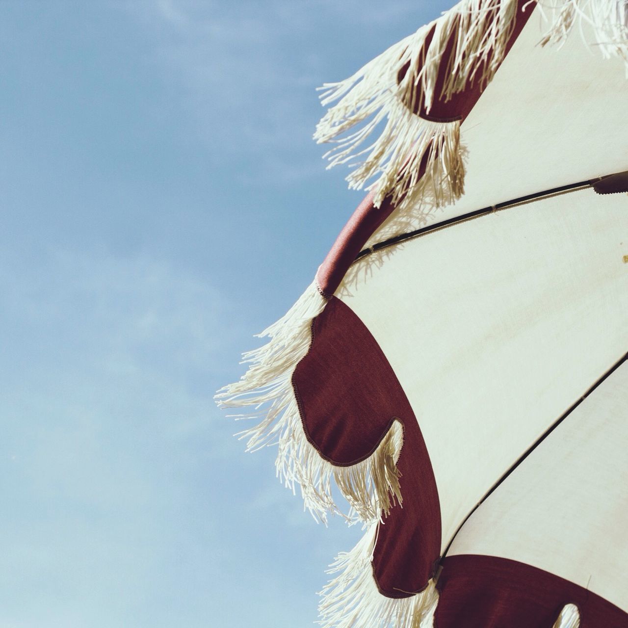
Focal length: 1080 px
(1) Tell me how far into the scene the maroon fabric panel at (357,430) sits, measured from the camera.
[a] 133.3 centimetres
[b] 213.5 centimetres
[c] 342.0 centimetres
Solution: [b] 213.5 centimetres
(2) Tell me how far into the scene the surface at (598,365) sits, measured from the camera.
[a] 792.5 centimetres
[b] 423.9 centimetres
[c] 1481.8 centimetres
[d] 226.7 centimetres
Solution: [d] 226.7 centimetres
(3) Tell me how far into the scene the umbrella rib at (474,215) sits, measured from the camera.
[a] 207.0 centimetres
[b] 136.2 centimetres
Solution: [a] 207.0 centimetres
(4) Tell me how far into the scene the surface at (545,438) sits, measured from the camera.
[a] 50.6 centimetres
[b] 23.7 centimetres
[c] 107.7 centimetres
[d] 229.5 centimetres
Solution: [d] 229.5 centimetres
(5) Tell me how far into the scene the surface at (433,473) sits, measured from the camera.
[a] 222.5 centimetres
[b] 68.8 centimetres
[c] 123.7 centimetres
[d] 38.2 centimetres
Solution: [a] 222.5 centimetres
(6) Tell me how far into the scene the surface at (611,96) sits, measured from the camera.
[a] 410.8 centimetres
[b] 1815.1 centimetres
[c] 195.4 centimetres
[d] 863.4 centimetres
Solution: [c] 195.4 centimetres
